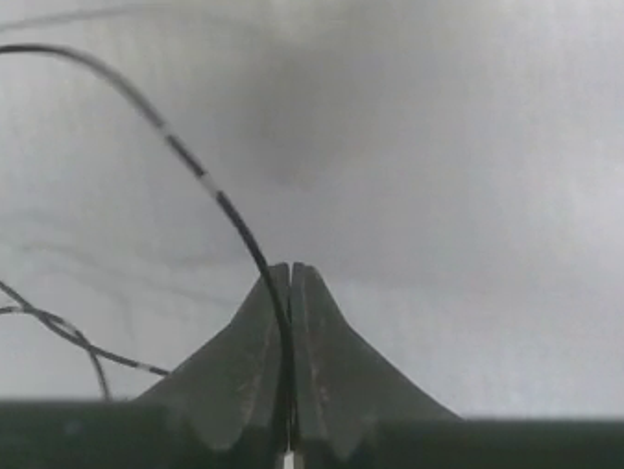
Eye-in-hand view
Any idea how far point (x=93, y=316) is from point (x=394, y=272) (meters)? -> 0.081
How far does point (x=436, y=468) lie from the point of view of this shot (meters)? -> 0.034
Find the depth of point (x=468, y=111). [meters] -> 0.164
